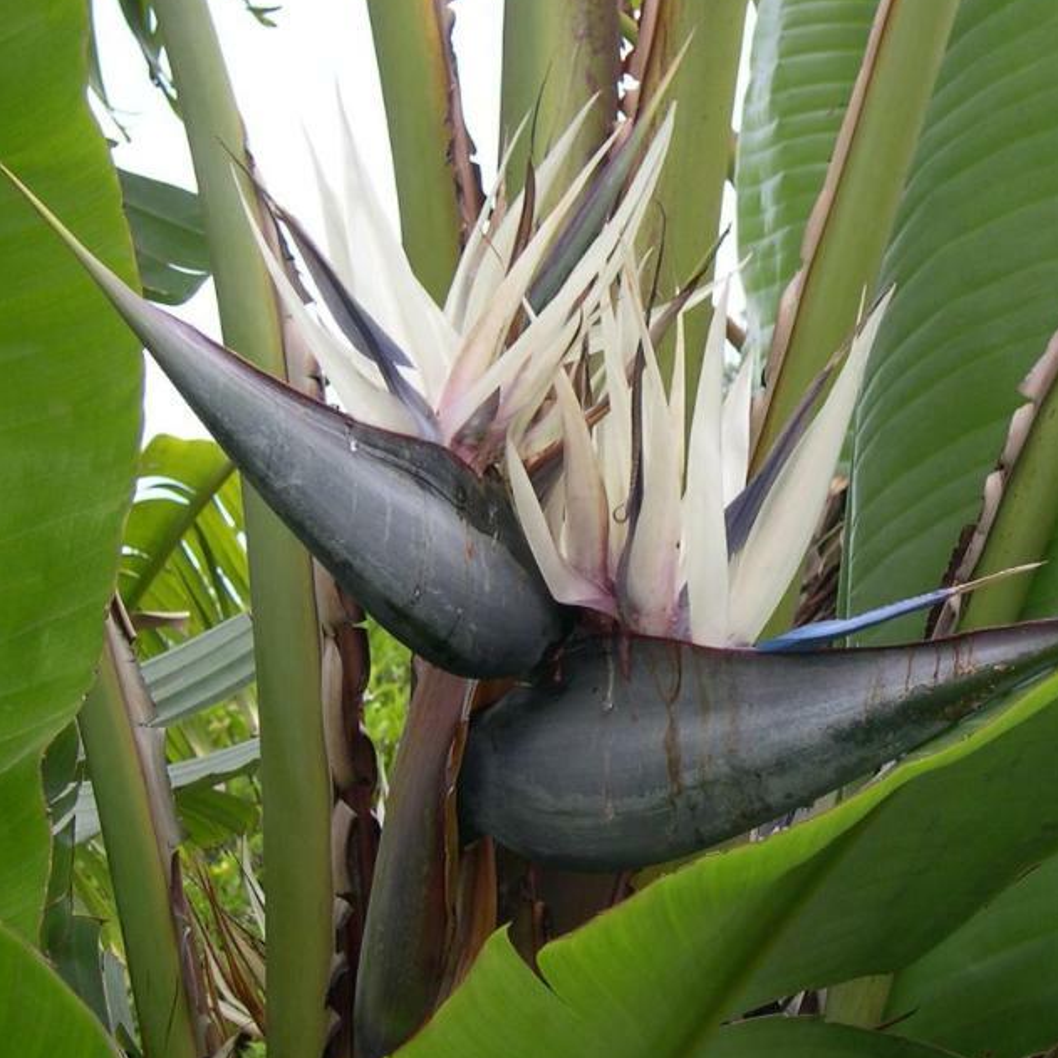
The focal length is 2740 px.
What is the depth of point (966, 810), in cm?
114.0
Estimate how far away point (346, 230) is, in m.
1.282
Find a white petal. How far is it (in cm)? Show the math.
Location: (706, 498)
Opposite edges: (706, 644), (723, 294)
Size in the image = sqrt((723 - 706)^2 + (644 - 294)^2) = 350 px
True size: about 15.2 cm
Distance = focal length * true size / size in the image = 2740 * 15.2 / 350 = 119.0 cm
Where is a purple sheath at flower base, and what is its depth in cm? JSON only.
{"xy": [723, 735], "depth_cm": 114.7}
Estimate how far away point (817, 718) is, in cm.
113.0
